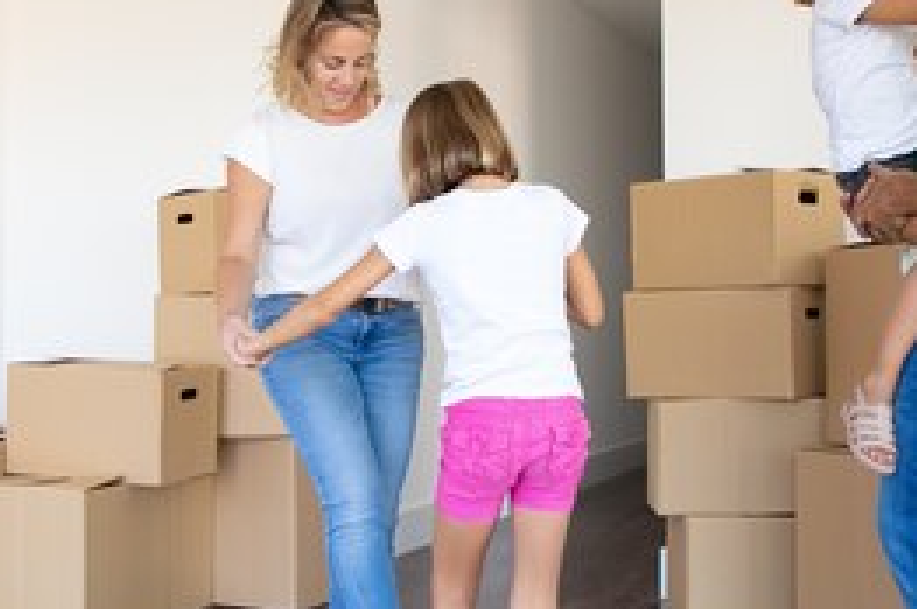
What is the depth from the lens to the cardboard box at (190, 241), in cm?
370.9
